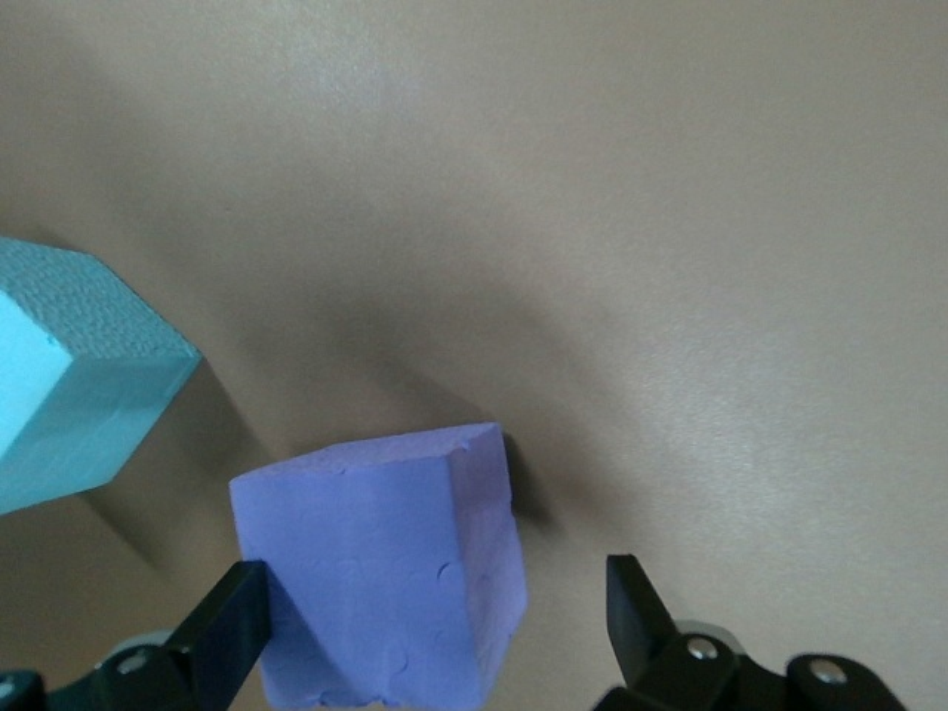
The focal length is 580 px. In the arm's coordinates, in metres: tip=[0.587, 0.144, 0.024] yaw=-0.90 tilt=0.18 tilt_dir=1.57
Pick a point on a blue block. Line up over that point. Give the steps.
Blue block: pixel (387, 539)
Going straight down, the gripper lands at: (440, 566)
Error right in the picture ≈ -0.006 m
Error up in the picture ≈ 0.017 m
Picture right, in the arm's axes = (cos(yaw), sin(yaw)) = (cos(-0.90), sin(-0.90)) = (0.622, -0.783)
Picture up, in the arm's axes = (-sin(yaw), cos(yaw)) = (0.783, 0.622)
Move = error right × picture right + error up × picture up = -0.006 × (0.622, -0.783) + 0.017 × (0.783, 0.622) = (0.010, 0.015) m
Goal = tip + move = (0.587, 0.144) + (0.010, 0.015) = (0.597, 0.159) m
Length of the move = √(0.010² + 0.015²) = 0.018 m
Lined up before the move (within 0.02 m)? 0.018 < 0.02, so yes
